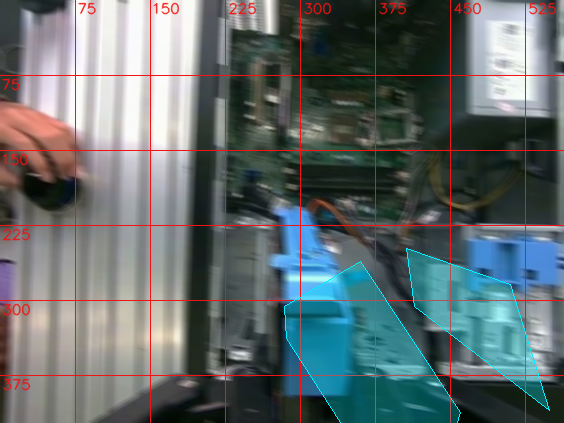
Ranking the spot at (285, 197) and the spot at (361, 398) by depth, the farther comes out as the spot at (285, 197).
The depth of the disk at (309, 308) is 10.4cm.
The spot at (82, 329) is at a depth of 47.3cm.
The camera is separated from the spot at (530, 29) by 33.4cm.
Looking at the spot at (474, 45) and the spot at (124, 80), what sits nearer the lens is the spot at (474, 45).
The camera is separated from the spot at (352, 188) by 45.1cm.
